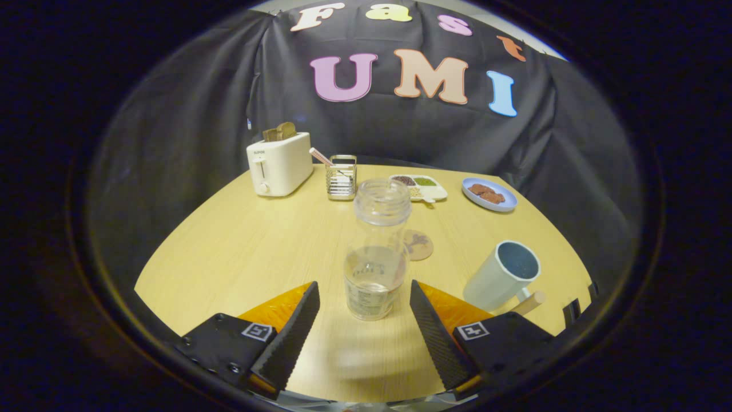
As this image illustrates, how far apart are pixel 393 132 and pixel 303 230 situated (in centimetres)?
63.9

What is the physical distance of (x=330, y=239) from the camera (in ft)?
1.076

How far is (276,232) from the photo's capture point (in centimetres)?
33.1

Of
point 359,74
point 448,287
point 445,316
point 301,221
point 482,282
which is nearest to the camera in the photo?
point 445,316

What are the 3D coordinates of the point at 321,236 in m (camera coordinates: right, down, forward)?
(-0.091, 0.048, 0.334)

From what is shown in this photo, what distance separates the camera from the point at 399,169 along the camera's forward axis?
0.663 meters

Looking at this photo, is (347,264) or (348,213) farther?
(348,213)

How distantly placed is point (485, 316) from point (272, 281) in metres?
0.266

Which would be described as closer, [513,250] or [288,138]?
[513,250]

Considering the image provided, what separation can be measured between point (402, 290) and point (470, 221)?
266 millimetres

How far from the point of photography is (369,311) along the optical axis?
17.4cm

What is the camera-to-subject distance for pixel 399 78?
59.4 centimetres

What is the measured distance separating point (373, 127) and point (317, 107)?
27.2cm

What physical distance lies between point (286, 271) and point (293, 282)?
2.7 cm

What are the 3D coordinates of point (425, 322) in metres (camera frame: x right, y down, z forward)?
(0.036, 0.082, 0.099)

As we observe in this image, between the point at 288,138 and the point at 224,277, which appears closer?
the point at 224,277

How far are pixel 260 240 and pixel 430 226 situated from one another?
34.3 cm

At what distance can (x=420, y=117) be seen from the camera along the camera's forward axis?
0.698 m

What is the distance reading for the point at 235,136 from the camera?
619 millimetres

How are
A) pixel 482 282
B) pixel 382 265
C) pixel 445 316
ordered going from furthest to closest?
pixel 482 282
pixel 382 265
pixel 445 316

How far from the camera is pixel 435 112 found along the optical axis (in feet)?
2.226

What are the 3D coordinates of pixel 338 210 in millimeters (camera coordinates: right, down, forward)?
(-70, -7, 411)

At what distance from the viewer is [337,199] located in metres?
0.437
